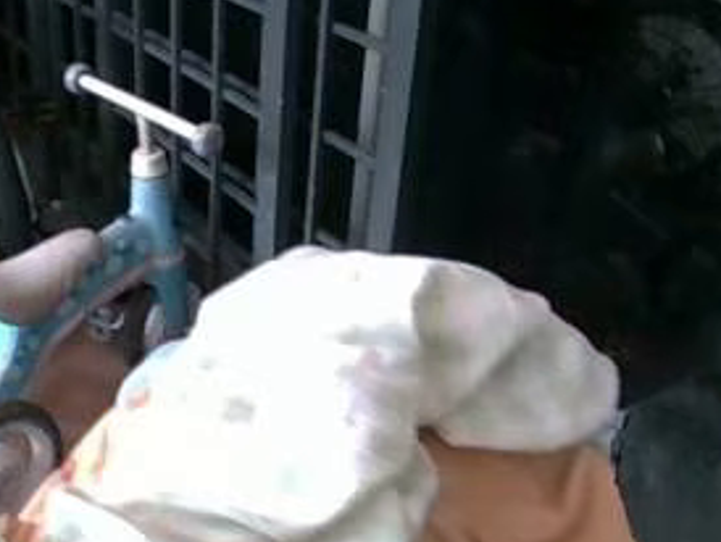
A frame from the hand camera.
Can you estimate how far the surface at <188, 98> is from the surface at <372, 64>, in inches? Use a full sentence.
The vector from the surface at <372, 64> to the surface at <188, 98> has a length of 15.2 in.

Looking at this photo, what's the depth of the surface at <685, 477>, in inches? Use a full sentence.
Relative to the camera, the surface at <685, 477> sits at a depth of 3.8 in.

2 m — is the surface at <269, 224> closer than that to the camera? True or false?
True.

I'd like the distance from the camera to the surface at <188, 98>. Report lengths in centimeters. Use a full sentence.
Along the camera's viewing axis, the surface at <188, 98> is 145.0 cm out.

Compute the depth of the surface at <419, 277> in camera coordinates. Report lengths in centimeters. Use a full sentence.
In camera coordinates, the surface at <419, 277> has a depth of 38.9 cm.

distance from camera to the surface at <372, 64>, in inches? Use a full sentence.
From where the picture was taken, the surface at <372, 64> is about 45.3 in away.

